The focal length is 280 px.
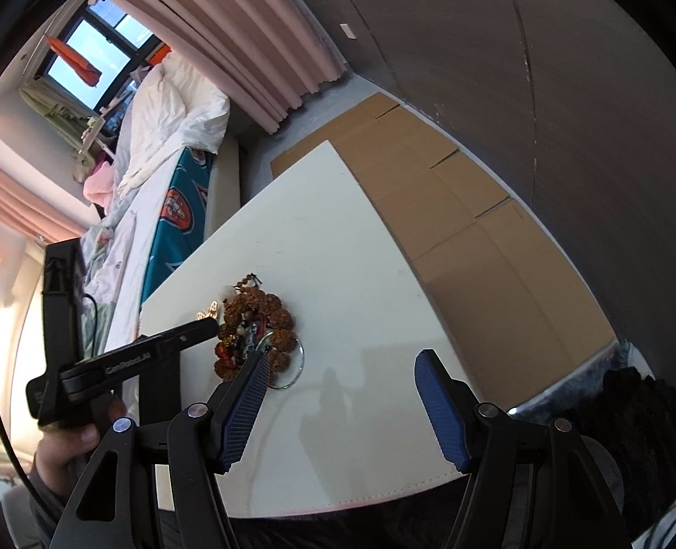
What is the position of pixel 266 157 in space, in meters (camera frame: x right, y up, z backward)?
(-0.392, 0.646, -1.409)

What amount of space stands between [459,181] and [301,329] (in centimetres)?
71.2

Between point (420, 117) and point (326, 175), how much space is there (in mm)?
894

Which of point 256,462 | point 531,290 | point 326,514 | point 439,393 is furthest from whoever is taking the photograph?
point 531,290

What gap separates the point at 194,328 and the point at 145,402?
0.135 m

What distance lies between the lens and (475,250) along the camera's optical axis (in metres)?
0.623

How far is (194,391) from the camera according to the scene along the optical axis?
0.876ft

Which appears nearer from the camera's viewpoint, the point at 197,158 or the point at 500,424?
the point at 500,424

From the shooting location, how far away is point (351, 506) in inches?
5.35

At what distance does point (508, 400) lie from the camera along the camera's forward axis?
1.464 ft

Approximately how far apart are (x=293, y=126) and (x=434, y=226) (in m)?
1.139

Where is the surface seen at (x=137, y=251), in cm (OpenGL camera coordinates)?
(-54.3, 6.8, -60.9)

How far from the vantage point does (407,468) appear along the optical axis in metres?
0.134

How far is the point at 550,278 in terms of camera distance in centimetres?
49.6

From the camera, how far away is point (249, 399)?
90mm

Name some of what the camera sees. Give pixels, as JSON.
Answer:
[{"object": "clear ring", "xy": [298, 362]}]

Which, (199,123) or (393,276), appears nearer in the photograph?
(393,276)

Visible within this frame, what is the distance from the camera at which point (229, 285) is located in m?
0.306
